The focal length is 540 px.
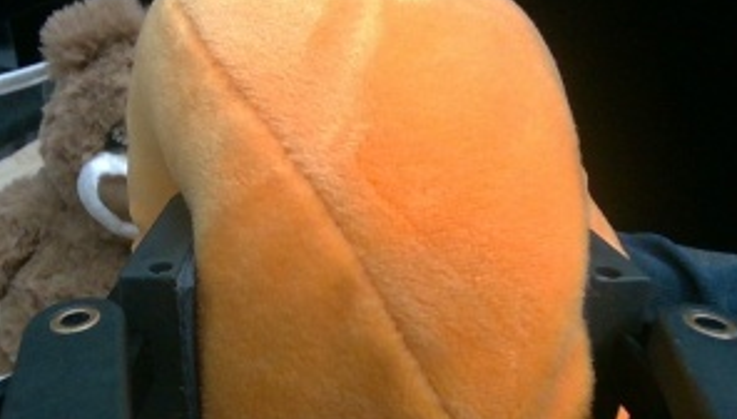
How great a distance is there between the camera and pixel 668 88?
129.0cm

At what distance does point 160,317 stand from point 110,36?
242 millimetres

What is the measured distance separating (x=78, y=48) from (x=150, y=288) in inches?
9.57

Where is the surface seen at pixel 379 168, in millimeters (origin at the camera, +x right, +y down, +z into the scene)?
(1, -5, 69)

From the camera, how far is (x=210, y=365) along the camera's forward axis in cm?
7.3

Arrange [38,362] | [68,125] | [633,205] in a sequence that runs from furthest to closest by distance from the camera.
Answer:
[633,205] → [68,125] → [38,362]

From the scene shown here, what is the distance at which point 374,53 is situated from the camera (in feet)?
0.247

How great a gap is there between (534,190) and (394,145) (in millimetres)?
20

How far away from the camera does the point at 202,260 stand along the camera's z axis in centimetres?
7.2

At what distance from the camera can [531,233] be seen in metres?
0.072

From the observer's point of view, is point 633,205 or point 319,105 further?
point 633,205

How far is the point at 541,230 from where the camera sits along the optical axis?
0.073 meters

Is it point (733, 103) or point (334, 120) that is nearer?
point (334, 120)

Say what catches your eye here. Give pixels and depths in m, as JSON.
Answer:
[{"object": "brown teddy bear", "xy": [36, 245], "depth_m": 0.295}, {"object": "orange plush toy", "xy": [379, 218], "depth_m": 0.067}]

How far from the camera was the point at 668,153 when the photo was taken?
4.553 feet

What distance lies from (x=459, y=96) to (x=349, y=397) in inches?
1.64

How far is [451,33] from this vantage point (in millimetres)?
79

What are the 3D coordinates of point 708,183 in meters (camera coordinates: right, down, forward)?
(0.826, -0.064, 1.417)
